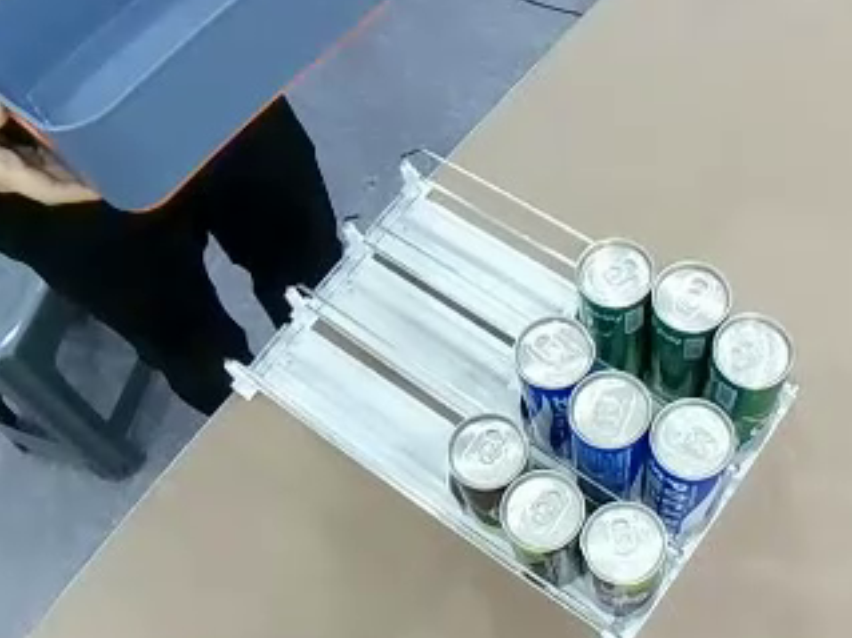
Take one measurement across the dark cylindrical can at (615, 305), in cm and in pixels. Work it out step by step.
True span ≈ 4.4 cm
Opposite edges: (580, 303), (647, 308)
Apparent span = √((647 − 580)² + (308 − 303)²) = 67 px
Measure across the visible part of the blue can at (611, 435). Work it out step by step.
True span ≈ 4.3 cm
Opposite edges: (572, 435), (645, 435)
Apparent span = 645 − 572 = 73 px
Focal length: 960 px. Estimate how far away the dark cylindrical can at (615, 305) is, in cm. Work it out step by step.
Depth = focal length × true span / apparent span = 960 × 4.4 / 67 = 63.0 cm
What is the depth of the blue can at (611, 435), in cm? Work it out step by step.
Depth = focal length × true span / apparent span = 960 × 4.3 / 73 = 56.5 cm
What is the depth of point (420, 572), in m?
0.701
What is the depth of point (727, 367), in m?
0.582
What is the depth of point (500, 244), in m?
0.797
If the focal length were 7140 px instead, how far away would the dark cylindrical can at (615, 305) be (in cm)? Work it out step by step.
Depth = focal length × true span / apparent span = 7140 × 4.4 / 67 = 468.9 cm
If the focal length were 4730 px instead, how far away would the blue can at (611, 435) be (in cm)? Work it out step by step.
Depth = focal length × true span / apparent span = 4730 × 4.3 / 73 = 278.6 cm
